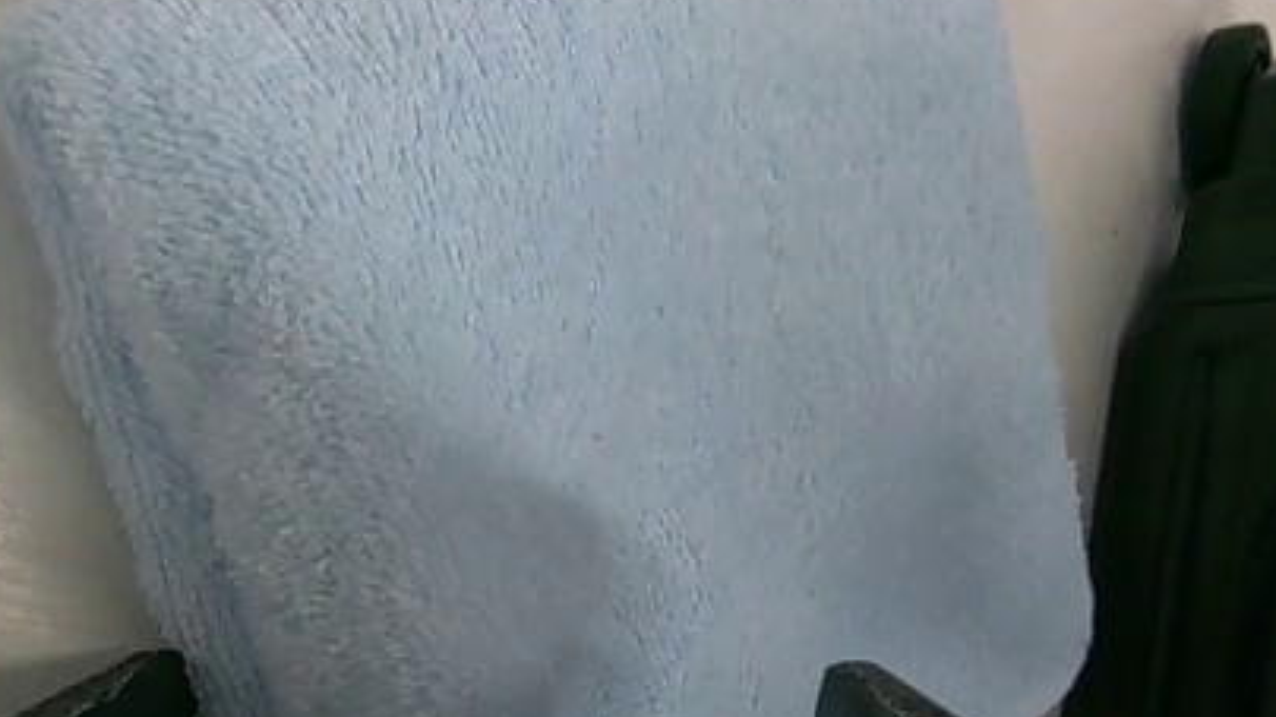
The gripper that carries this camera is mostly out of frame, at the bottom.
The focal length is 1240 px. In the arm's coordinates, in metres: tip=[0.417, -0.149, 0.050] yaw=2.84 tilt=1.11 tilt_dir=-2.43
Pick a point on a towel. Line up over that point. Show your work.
Towel: at (563, 472)
Going straight down, the gripper lands at: (492, 684)
Gap right in the image ~ 0.013 m
Gap up in the image ~ 0.026 m
Image right, in the arm's axes = (cos(yaw), sin(yaw)) = (cos(2.84), sin(2.84)) = (-0.955, 0.297)
Image up, in the arm's axes = (-sin(yaw), cos(yaw)) = (-0.297, -0.955)
Move = gap right * image right + gap up * image up = 0.013 * (-0.955, 0.297) + 0.026 * (-0.297, -0.955) = (-0.020, -0.021) m
Goal = tip + move = (0.417, -0.149) + (-0.020, -0.021) = (0.397, -0.170) m
Length of the move = sqrt((-0.020)**2 + (-0.021)**2) = 0.029 m
Lined up before moving (within 0.02 m)? 0.029 >= 0.02, so no
